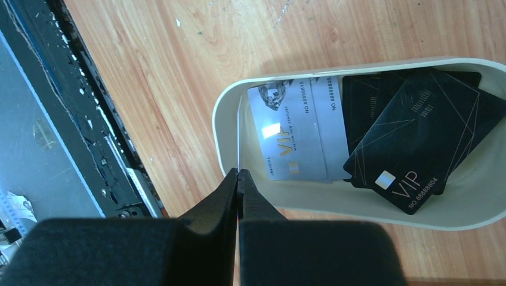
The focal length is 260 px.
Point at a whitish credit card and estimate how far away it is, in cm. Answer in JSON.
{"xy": [287, 125], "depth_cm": 21.2}
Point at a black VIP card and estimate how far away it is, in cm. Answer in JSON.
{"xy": [440, 115], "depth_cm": 15.7}
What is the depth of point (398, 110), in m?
0.167
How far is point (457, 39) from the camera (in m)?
0.156
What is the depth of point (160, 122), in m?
0.289
